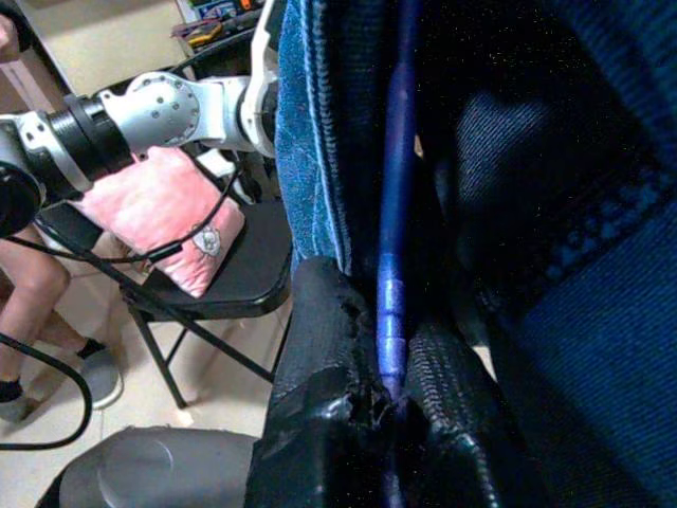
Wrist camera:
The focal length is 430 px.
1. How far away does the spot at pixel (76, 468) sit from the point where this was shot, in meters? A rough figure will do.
Roughly 0.33 meters.
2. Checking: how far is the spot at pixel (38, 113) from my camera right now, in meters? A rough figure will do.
Roughly 0.31 meters from the viewpoint.
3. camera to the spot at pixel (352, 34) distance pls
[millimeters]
Roughly 61 millimeters from the viewpoint.
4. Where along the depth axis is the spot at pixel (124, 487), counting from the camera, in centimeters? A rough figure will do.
The depth is 31 centimeters.
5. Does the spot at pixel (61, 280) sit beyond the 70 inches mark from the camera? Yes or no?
no
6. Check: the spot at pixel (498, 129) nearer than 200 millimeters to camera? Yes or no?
yes
